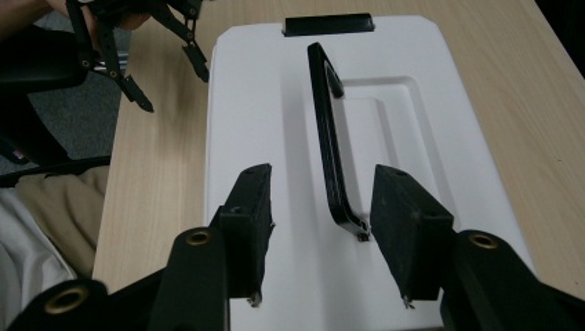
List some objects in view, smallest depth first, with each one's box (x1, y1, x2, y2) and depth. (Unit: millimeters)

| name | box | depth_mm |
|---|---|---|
| white plastic case | [206, 17, 534, 331] | 206 |
| black office chair | [0, 25, 87, 166] | 385 |

